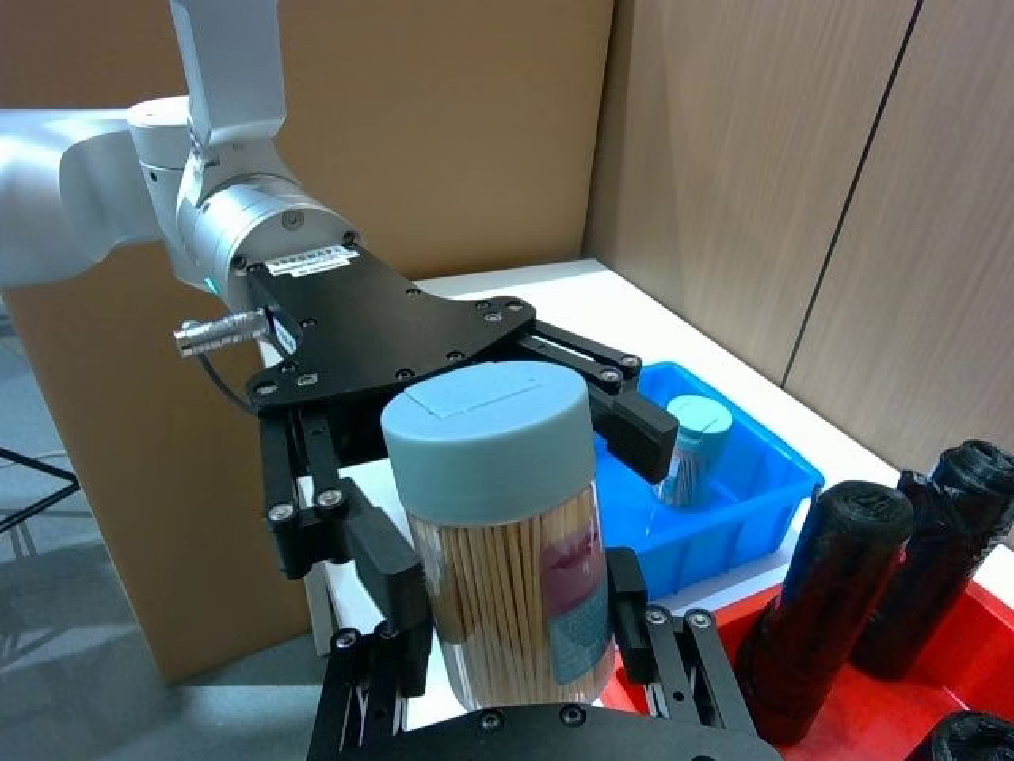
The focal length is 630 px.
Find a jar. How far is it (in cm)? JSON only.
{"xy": [495, 525], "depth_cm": 12.5}
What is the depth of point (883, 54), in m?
0.503
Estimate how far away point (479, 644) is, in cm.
13.8
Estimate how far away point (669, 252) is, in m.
0.780
